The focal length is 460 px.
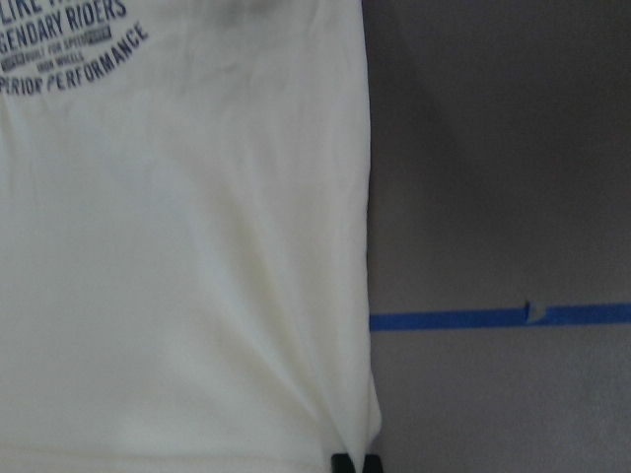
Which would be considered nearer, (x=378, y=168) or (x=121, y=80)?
(x=378, y=168)

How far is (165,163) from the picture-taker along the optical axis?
263 millimetres

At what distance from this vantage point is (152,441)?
0.300 m

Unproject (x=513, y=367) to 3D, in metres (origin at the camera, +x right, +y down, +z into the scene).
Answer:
(0.106, 0.071, 0.246)

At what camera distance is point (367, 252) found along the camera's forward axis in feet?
0.831

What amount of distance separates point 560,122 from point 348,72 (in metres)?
0.105

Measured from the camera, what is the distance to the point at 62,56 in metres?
0.270

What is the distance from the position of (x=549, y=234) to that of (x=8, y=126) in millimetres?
333

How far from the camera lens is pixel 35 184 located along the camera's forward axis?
0.983 ft

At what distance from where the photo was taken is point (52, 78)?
276 mm

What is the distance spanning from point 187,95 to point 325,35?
0.274 ft

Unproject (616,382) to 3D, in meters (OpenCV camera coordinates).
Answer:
(0.154, 0.076, 0.233)

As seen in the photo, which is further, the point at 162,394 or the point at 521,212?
the point at 162,394

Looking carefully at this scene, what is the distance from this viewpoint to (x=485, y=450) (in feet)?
0.851

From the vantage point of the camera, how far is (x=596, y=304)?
23.0 centimetres

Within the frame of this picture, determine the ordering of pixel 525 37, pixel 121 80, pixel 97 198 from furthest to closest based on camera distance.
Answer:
pixel 97 198 > pixel 121 80 > pixel 525 37

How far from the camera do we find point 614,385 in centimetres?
23.3

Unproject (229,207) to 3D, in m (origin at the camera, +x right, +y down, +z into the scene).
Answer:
(-0.050, -0.016, 0.259)

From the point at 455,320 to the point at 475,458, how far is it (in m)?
0.085

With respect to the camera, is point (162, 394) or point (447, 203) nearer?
point (447, 203)

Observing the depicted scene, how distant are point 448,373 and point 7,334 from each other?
31.2cm

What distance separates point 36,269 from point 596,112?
34.9cm

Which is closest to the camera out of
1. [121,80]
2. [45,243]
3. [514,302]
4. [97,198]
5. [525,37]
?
[525,37]
